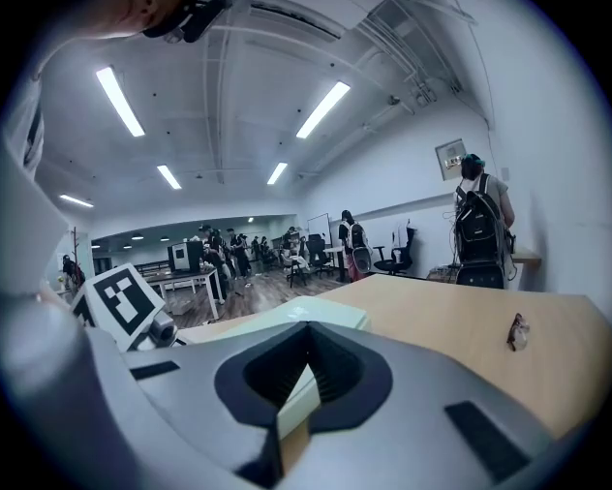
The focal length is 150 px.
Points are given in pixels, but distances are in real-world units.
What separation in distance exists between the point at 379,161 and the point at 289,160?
254.0 cm

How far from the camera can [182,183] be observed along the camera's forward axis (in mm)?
3996

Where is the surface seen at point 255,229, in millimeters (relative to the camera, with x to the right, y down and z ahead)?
(-2001, -595, 5576)

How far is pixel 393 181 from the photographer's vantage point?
2.44 metres

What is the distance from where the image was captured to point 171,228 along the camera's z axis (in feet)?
14.42

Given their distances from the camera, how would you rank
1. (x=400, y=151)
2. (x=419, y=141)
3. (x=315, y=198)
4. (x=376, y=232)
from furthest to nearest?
(x=315, y=198) → (x=376, y=232) → (x=400, y=151) → (x=419, y=141)

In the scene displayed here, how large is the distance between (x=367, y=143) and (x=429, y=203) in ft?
6.01

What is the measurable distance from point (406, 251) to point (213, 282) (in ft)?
11.70

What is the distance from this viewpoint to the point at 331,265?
441.9cm

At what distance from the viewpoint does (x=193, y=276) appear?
5.835ft

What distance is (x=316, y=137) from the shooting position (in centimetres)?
301.6

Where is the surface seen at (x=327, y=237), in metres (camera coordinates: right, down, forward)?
(0.649, -0.216, 4.322)

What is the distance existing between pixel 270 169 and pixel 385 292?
4.79 metres

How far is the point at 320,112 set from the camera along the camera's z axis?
68.25 inches

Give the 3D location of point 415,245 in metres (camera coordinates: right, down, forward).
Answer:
(2.009, -0.001, 2.310)

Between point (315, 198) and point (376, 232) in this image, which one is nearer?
point (376, 232)

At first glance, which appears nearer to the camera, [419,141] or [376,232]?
[419,141]

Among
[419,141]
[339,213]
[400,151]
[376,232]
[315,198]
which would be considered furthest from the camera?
[315,198]

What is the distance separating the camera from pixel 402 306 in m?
0.42

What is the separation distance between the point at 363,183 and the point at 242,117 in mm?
2885

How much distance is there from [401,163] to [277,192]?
13.786 feet

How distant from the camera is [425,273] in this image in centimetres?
217.9

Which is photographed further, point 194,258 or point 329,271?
point 329,271
